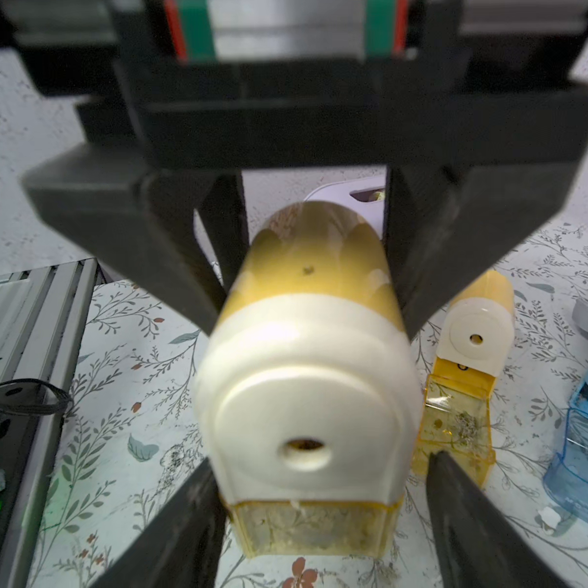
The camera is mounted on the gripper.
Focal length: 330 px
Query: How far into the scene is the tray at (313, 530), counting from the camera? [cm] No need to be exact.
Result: Roughly 9 cm
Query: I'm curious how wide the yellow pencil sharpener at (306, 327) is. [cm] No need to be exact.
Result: Roughly 4 cm
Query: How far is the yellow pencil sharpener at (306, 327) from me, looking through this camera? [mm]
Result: Roughly 56 mm
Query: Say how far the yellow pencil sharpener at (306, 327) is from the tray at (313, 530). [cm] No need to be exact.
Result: Roughly 6 cm
